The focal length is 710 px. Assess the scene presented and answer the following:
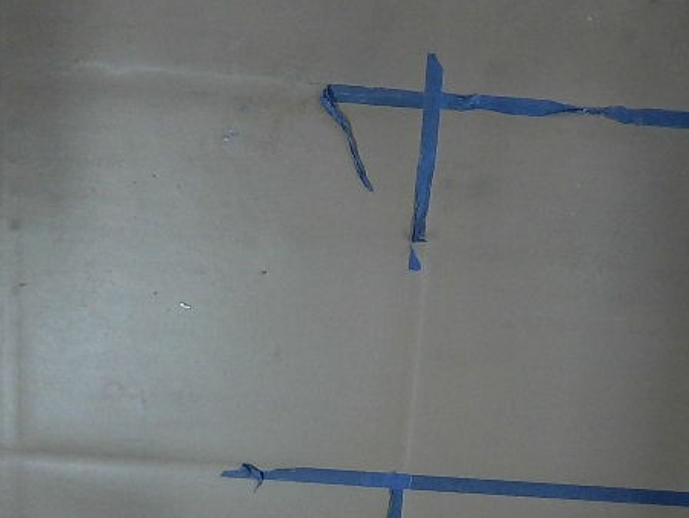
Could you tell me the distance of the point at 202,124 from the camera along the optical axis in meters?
0.433

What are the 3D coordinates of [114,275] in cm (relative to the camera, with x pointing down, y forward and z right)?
(1.0, 44.6, -14.1)

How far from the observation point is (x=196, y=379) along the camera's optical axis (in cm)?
45.3

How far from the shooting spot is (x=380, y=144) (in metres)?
0.431

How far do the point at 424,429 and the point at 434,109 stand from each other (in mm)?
201

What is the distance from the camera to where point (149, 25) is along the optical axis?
0.426 metres

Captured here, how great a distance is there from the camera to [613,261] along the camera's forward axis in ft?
1.426

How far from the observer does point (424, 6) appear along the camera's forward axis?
420 mm

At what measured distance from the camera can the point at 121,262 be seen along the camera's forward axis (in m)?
0.445

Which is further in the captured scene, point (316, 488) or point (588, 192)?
point (316, 488)

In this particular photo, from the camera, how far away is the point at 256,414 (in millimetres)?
455

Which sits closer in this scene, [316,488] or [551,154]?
[551,154]

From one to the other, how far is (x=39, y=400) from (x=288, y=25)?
27.9 centimetres

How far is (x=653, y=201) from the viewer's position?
0.429m

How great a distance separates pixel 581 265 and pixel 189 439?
0.272 meters

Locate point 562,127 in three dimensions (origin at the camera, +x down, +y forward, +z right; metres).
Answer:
(-0.079, 0.425, 0.131)

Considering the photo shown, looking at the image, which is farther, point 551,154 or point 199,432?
point 199,432

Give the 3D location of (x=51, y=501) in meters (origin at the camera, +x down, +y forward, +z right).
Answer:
(0.158, 0.468, -0.190)

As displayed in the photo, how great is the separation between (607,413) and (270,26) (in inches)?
12.47

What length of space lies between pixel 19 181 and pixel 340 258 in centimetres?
19.8

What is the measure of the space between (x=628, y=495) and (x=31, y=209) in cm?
41.9
